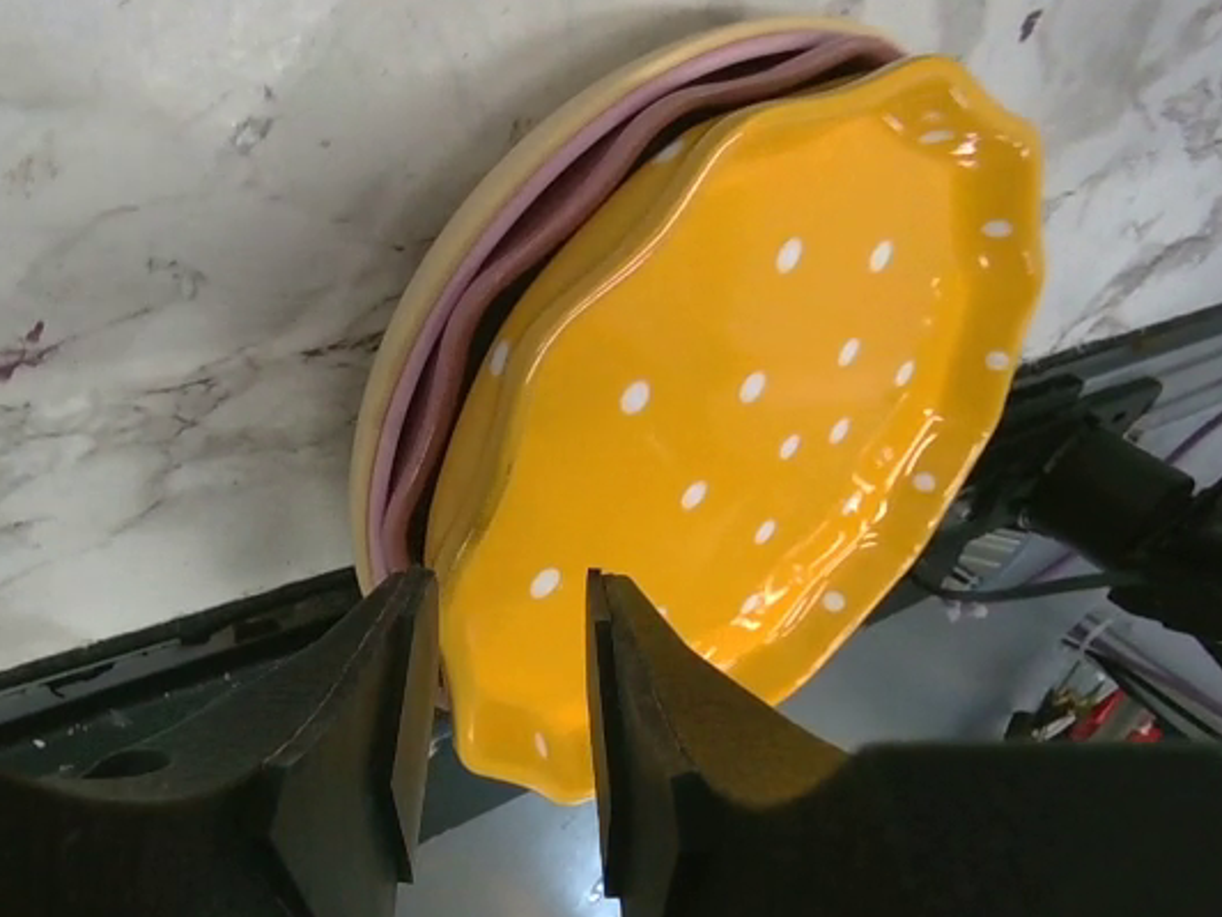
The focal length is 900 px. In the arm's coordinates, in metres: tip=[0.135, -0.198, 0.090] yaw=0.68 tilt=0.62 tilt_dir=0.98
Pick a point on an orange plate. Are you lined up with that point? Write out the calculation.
Orange plate: pixel (736, 403)
Going straight down, the gripper lands at: (375, 438)
Error right in the picture ≈ 0.084 m
Error up in the picture ≈ -0.014 m (as if seen from straight overhead; perspective puts the point's pixel above the landing spot)
Picture right, in the arm's axes = (cos(yaw), sin(yaw)) = (cos(0.68), sin(0.68)) = (0.778, 0.629)
Picture up, in the arm's axes = (-sin(yaw), cos(yaw)) = (-0.629, 0.778)
Move = error right × picture right + error up × picture up = 0.084 × (0.778, 0.629) + (-0.014) × (-0.629, 0.778) = (0.074, 0.042) m
Target = tip + move = (0.135, -0.198) + (0.074, 0.042) = (0.209, -0.156) m
Distance to move = √(0.074² + 0.042²) = 0.085 m
Lined up (within 0.02 m)? 0.085 ≥ 0.02, so no
